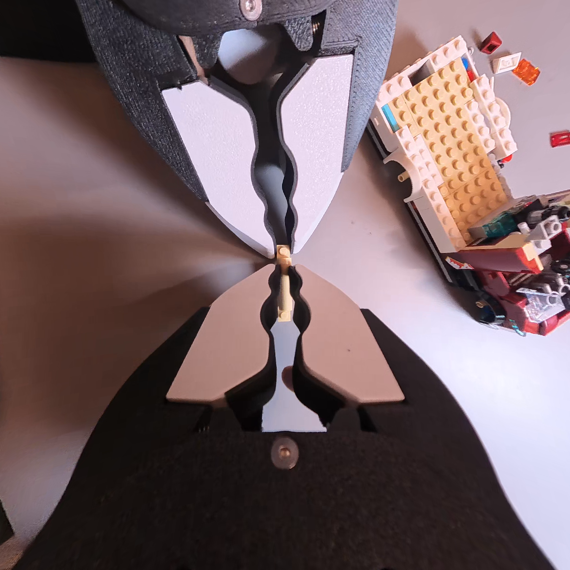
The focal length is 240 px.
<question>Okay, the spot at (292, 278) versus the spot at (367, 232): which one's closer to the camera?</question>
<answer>the spot at (292, 278)</answer>
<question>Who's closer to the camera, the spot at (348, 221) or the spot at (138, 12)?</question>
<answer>the spot at (138, 12)</answer>
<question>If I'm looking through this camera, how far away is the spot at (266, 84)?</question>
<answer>~146 millimetres</answer>
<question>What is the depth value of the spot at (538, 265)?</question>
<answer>~115 millimetres</answer>
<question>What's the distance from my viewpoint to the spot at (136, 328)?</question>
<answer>~150 millimetres</answer>
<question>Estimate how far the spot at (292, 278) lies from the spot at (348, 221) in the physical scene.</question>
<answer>~68 millimetres</answer>
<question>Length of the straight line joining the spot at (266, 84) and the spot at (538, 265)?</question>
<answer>~177 millimetres</answer>
